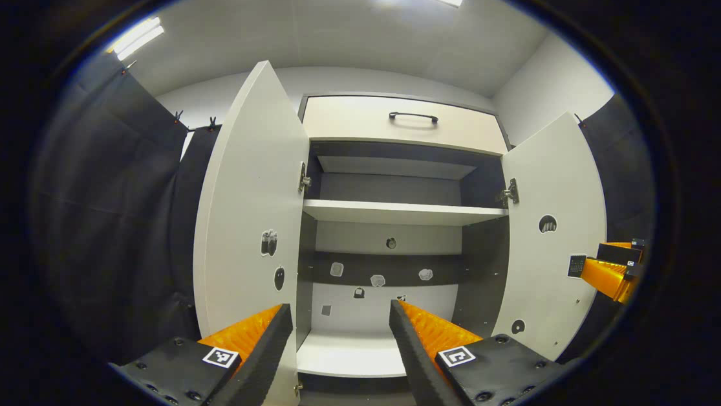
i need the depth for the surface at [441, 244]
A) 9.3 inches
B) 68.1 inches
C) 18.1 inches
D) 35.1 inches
C)
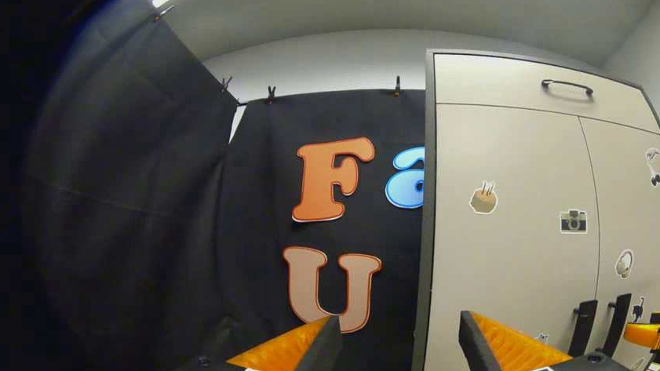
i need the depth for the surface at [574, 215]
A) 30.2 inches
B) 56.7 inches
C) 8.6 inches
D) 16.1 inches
C)
